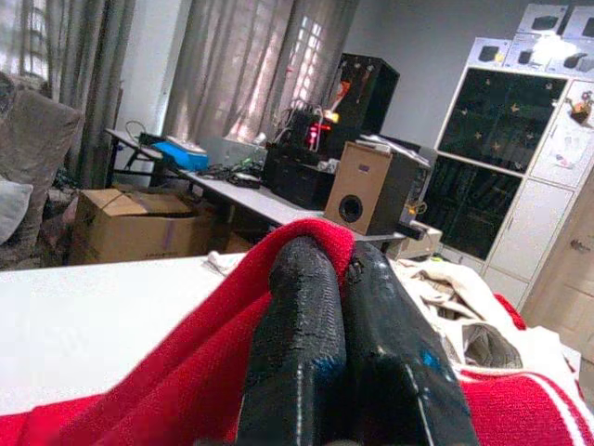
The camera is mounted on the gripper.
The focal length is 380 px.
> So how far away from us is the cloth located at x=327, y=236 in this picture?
8.6cm
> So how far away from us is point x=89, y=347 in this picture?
44.8cm
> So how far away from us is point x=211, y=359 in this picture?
9.1cm
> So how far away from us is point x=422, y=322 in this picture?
6.7cm
